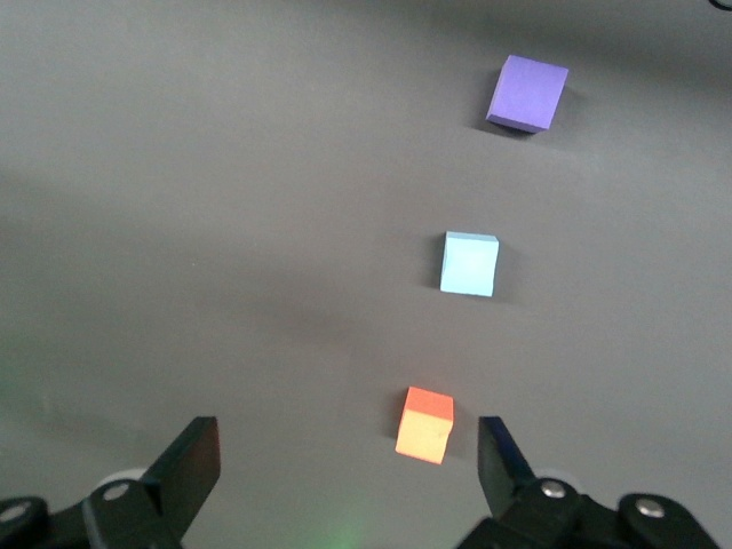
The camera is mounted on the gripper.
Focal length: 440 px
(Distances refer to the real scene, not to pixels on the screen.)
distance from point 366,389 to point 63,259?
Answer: Somewhere around 0.477 m.
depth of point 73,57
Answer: Maybe 0.571 m.
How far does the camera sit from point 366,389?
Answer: 0.609 m.
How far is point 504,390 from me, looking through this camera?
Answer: About 0.580 m.
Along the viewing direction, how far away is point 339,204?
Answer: It's 0.560 m away.
